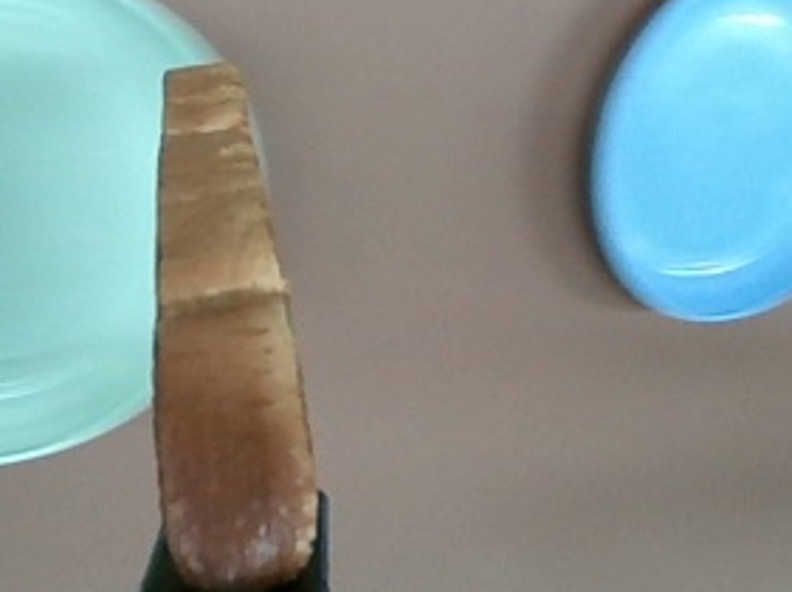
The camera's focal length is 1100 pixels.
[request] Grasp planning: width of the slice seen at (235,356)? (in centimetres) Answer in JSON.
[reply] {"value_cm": 1.7}
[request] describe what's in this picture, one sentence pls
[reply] A gripper holds what looks like a slice of bread, crust side facing the camera, above a brownish surface with a pale green dish on the left and a blue oval dish on the right.
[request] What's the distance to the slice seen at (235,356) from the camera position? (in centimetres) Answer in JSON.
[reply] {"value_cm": 13.2}
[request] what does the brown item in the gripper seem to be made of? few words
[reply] Bread, or a realistic imitation
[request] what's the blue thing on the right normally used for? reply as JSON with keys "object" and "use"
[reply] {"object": "blue dish", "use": "holding or serving food"}
